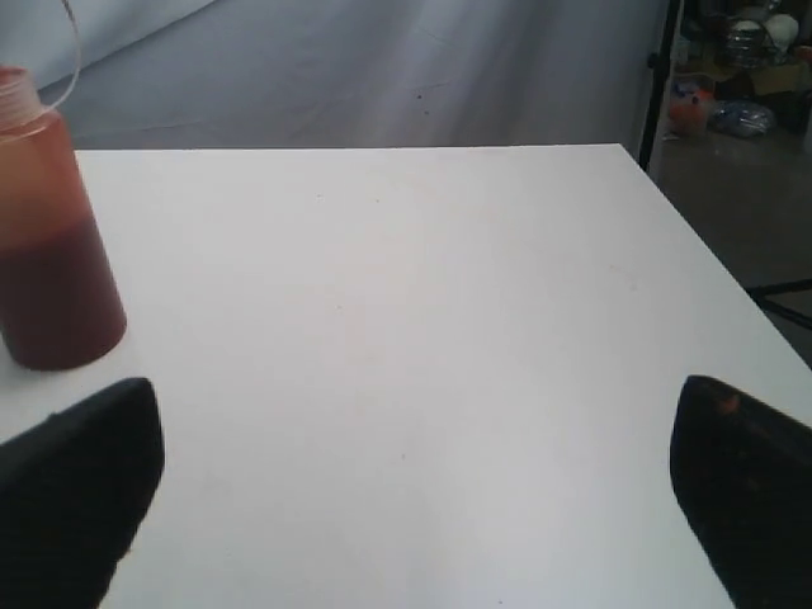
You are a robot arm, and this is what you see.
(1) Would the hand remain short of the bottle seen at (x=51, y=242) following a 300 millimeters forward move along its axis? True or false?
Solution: false
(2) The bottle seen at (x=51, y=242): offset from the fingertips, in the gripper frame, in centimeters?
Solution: The gripper should go 19.6 centimeters to the left, 3.1 centimeters down and 23.8 centimeters forward.
